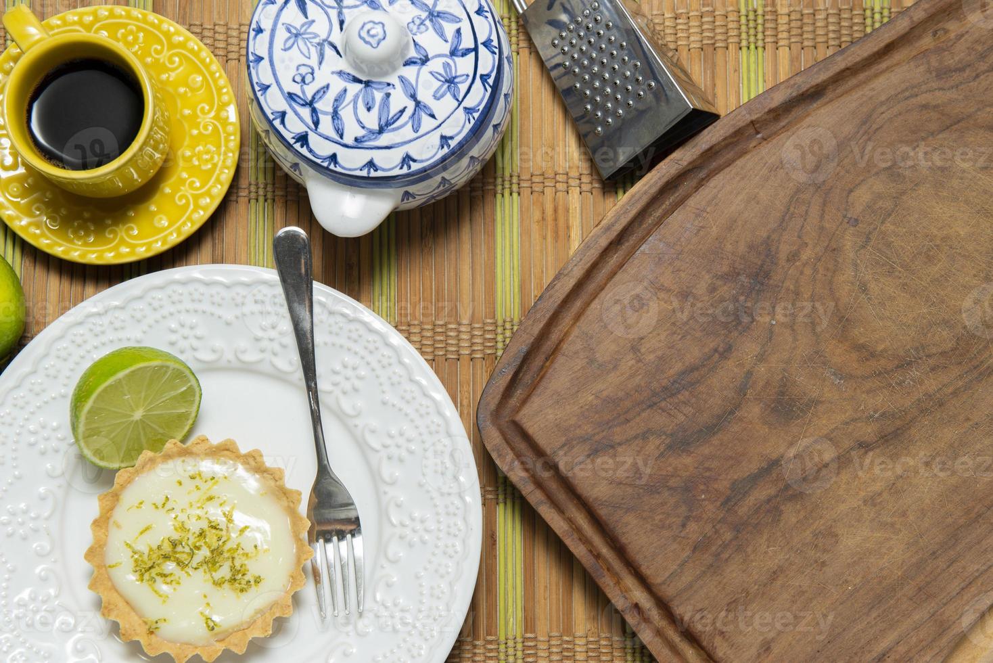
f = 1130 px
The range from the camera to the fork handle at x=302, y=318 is 447 millimeters.
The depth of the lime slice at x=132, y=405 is 436 millimeters.
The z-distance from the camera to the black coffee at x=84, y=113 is 443 millimeters.
